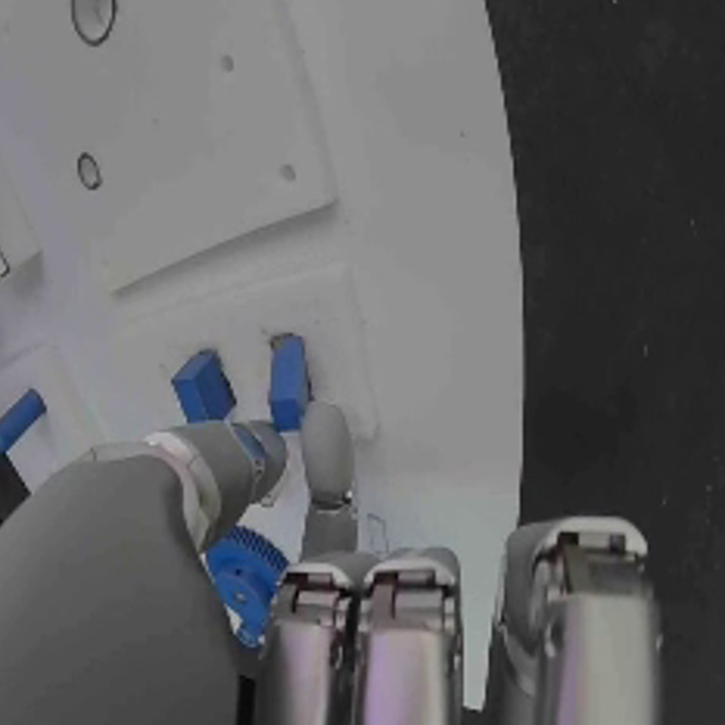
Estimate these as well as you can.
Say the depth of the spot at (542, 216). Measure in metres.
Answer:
It's 0.120 m away.
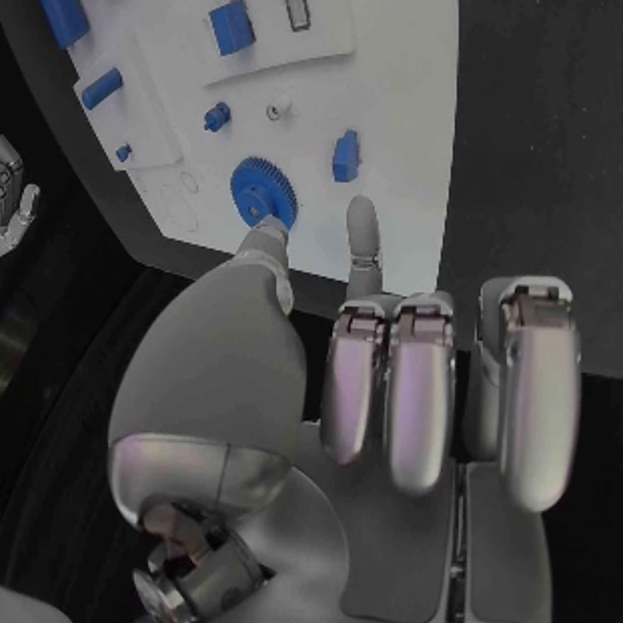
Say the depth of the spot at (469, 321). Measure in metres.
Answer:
It's 0.219 m away.
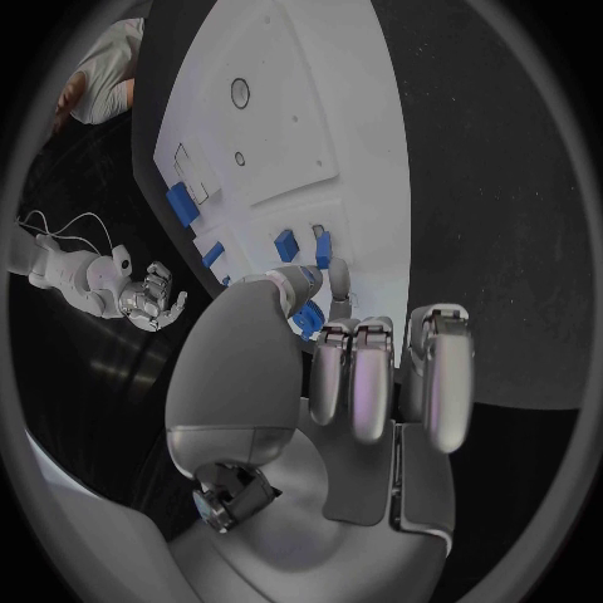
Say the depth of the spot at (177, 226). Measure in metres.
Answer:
It's 0.354 m away.
